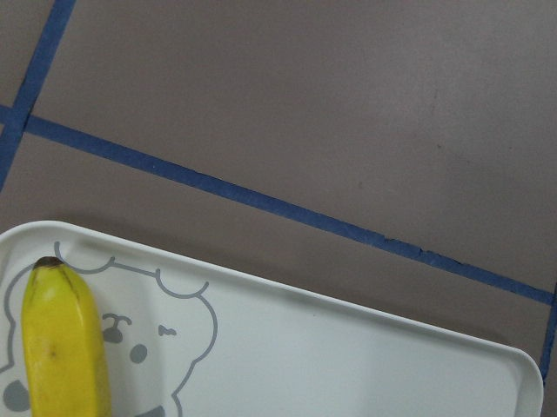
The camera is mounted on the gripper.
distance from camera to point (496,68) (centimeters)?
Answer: ~31.5 cm
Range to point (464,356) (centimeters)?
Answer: ~29.3 cm
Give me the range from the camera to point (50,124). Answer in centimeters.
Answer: ~22.2 cm
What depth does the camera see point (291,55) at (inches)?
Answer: ~10.5 in
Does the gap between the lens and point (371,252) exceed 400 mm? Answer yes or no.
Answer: no
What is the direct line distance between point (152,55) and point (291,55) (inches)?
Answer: ~3.5 in
